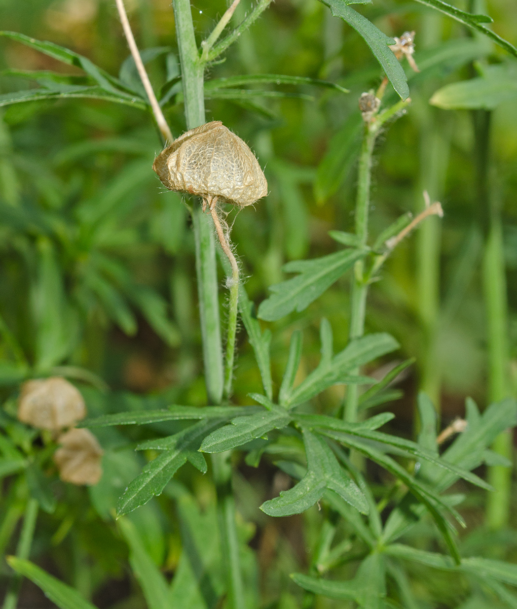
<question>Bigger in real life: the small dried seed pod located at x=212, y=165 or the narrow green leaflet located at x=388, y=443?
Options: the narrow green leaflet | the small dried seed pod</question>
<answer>the narrow green leaflet</answer>
